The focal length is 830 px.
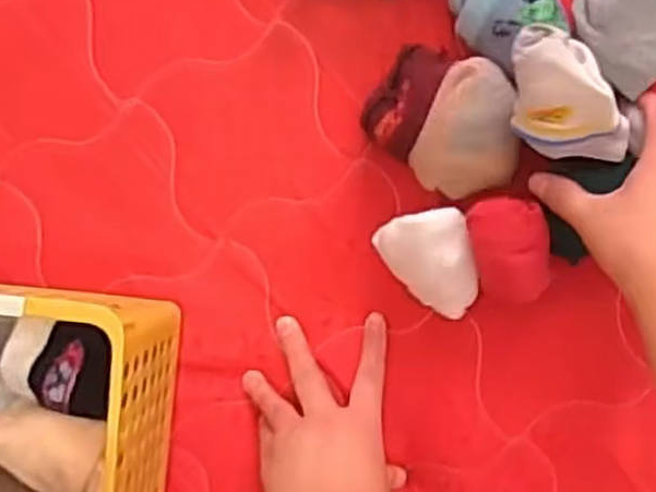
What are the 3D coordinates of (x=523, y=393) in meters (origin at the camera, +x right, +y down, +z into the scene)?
(0.134, 0.101, 0.556)

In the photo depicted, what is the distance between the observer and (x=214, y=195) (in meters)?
0.58

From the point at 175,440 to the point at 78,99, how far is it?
24.1 cm

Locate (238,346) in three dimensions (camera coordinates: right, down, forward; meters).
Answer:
(-0.058, 0.069, 0.608)

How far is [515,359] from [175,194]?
25.7 cm

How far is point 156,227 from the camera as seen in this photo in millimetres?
594

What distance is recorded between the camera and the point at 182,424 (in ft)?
2.01

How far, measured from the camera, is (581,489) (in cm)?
55.0

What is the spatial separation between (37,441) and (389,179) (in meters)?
0.26

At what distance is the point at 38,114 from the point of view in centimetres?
59.7

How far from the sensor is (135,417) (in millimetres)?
530

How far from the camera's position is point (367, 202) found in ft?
1.86

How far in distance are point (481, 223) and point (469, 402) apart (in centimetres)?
14.1

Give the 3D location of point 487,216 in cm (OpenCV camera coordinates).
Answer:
(9.7, -1.8, 49.2)

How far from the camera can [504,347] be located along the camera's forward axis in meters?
0.56

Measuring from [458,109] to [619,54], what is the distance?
0.341ft

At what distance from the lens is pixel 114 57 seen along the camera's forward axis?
58.4 cm
